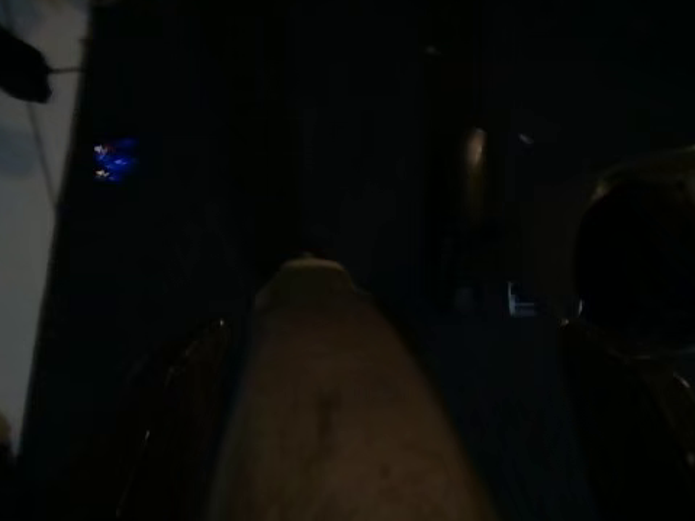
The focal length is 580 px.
Along the optical axis, the spot at (451,256) is offset behind the spot at (186,401) by 49.2 cm.
Along the optical axis, the spot at (362,200) is offset behind the spot at (180,402) by 47.3 cm.
Along the optical axis, the spot at (303,163) is offset behind the spot at (694,170) by 28.4 cm.
In camera coordinates, the spot at (411,92) has a depth of 55.2 cm.
